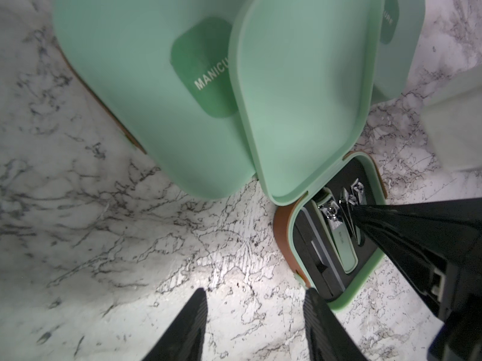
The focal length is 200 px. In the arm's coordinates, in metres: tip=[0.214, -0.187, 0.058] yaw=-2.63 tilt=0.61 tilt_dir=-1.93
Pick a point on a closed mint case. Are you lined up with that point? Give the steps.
Closed mint case: pixel (131, 93)
Going straight down, the gripper lands at: (217, 257)
Error right in the picture ~ -0.046 m
Error up in the picture ~ 0.086 m
Picture right, in the arm's axes = (cos(yaw), sin(yaw)) = (cos(-2.63), sin(-2.63)) = (-0.872, -0.490)
Picture up, in the arm's axes = (-sin(yaw), cos(yaw)) = (0.490, -0.872)
Move = error right * picture right + error up * picture up = -0.046 * (-0.872, -0.490) + 0.086 * (0.490, -0.872) = (0.082, -0.052) m
Goal = tip + move = (0.214, -0.187) + (0.082, -0.052) = (0.296, -0.239) m
Distance to move = sqrt(0.082**2 + (-0.052)**2) = 0.097 m
Lined up (within 0.02 m)? 0.097 >= 0.02, so no
